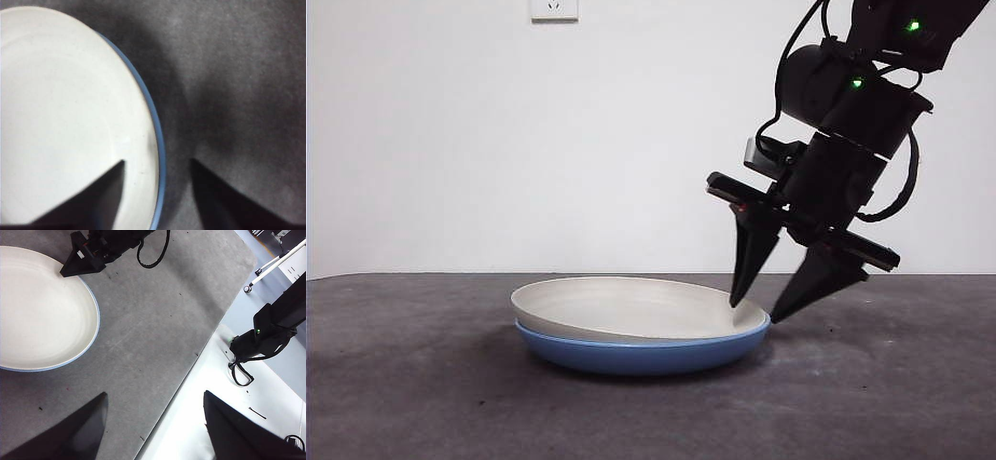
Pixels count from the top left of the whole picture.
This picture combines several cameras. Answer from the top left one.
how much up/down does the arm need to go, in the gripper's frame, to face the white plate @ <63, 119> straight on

Around 0.7 cm up, I think.

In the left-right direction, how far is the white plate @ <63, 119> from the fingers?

My estimate is 7.4 cm left.

